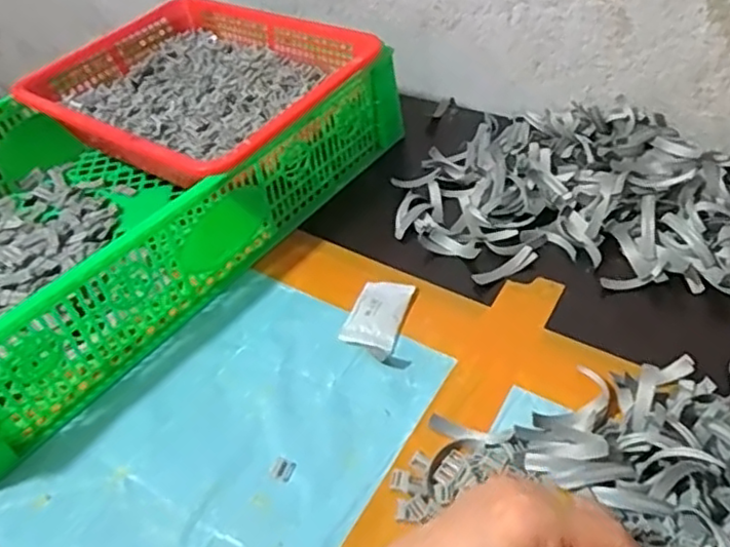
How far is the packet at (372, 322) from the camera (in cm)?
49.5
